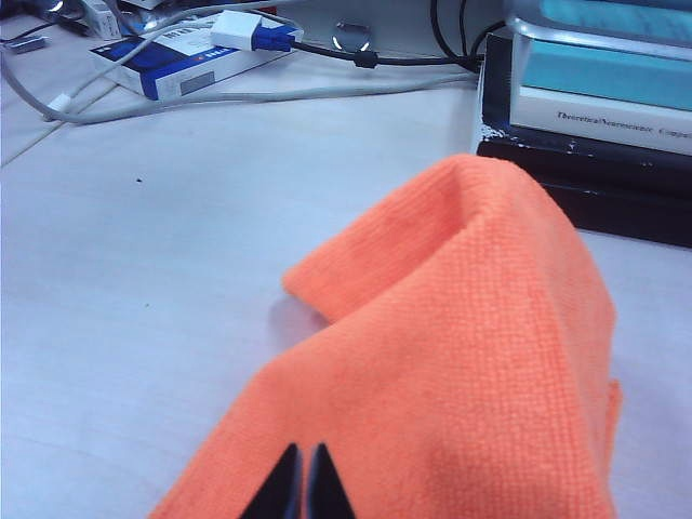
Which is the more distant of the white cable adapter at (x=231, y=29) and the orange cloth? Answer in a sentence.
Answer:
The white cable adapter, it's more distant.
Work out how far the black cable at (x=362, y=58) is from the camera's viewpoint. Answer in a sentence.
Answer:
It's 49.6cm away.
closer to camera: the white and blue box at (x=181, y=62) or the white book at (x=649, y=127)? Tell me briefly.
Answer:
Should be the white book.
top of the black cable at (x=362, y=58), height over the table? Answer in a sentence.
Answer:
It reaches 2.2cm.
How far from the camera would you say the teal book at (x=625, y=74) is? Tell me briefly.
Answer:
Roughly 30.8cm from the viewpoint.
